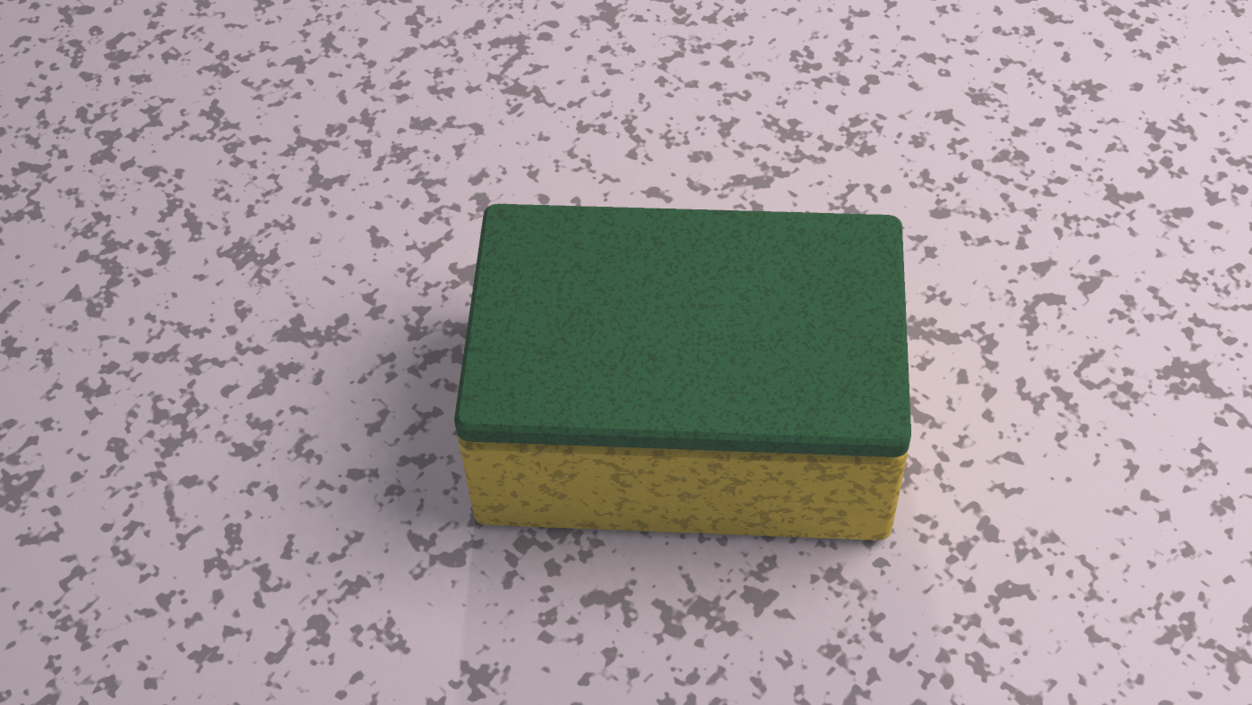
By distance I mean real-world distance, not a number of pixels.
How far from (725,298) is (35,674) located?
159mm

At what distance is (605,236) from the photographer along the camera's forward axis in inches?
13.74

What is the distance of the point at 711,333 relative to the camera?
33.4cm

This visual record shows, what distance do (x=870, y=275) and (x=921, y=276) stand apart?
53mm

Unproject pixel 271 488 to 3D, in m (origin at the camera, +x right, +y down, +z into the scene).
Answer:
(-0.077, 0.030, 0.362)

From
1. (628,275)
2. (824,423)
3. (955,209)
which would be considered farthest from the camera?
(955,209)

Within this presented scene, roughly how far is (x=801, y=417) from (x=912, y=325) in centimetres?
7.1

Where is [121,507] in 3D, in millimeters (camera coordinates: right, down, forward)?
(-109, 33, 361)

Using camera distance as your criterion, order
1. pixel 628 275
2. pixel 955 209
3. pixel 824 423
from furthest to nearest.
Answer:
pixel 955 209
pixel 628 275
pixel 824 423

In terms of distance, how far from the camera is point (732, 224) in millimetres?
350

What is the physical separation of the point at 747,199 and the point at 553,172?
0.048 meters

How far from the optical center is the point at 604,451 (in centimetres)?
32.7

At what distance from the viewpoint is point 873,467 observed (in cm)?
32.5

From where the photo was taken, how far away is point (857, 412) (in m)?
0.322

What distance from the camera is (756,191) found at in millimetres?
407

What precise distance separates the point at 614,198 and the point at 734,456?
0.103m

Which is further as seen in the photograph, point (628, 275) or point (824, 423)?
point (628, 275)

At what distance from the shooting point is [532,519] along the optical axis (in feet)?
1.149

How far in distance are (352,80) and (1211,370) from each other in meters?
0.223

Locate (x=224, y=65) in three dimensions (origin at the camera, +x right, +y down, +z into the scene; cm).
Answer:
(-10.5, -7.5, 43.7)

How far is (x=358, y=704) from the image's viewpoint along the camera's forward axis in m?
0.333

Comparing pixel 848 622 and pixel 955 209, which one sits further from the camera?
pixel 955 209

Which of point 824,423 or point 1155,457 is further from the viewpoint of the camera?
point 1155,457
